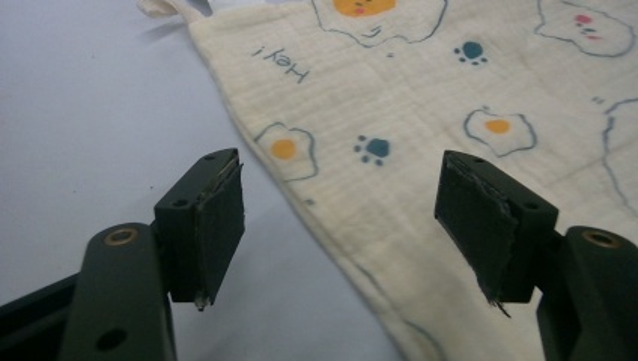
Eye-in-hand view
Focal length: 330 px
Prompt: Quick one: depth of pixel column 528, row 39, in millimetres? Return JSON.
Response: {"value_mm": 183}

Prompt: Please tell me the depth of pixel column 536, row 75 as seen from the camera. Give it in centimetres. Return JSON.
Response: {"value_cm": 17}

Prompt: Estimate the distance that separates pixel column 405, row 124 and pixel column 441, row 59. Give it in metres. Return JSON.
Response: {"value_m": 0.05}

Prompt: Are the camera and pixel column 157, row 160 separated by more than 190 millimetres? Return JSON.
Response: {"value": false}

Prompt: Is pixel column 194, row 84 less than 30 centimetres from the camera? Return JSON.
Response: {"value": true}

